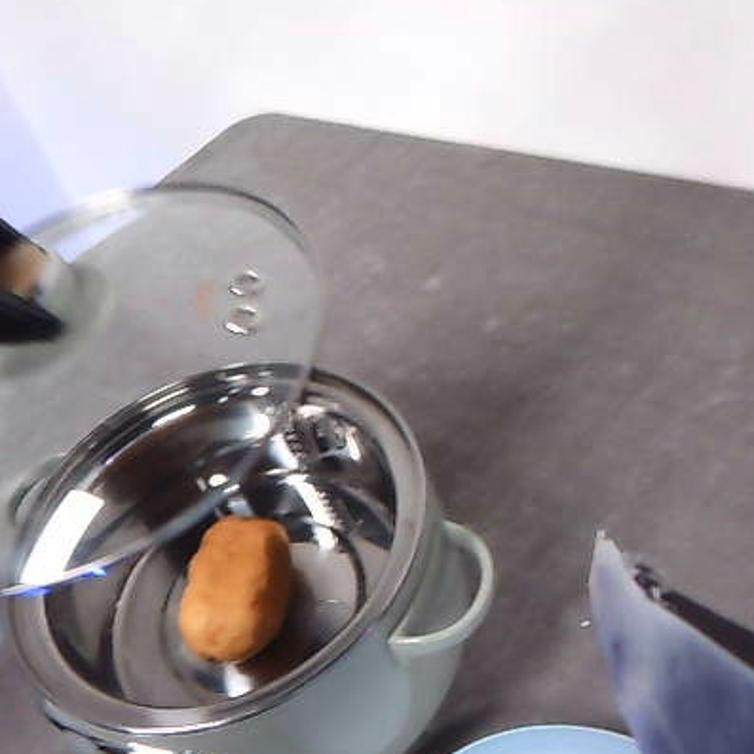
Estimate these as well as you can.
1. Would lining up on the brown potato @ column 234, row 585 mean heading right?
no
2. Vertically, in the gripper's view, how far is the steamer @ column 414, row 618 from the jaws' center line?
167 mm down
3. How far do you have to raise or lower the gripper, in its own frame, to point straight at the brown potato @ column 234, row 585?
186 mm down
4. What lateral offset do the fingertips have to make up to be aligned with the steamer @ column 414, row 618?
54 mm to the right
